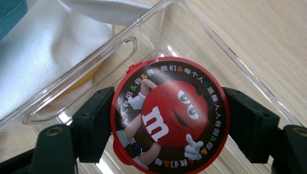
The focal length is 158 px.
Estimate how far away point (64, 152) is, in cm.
5.2
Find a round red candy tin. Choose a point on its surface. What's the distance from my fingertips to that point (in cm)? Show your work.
Where the fingertips would meet: pixel (165, 96), depth ~ 11.2 cm
Round red candy tin: pixel (170, 115), depth ~ 7.6 cm
Ahead = object depth - fingertip depth = 7.6 - 11.2 = -3.6 cm
Right of the fingertips ~ -0.1 cm
Down from the fingertips ~ 0.7 cm
Total distance = sqrt(ahead**2 + right**2 + down**2) = sqrt((-3.6)**2 + (-0.1)**2 + 0.7**2) = 3.7 cm
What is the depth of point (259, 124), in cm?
6.5
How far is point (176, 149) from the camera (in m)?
0.075
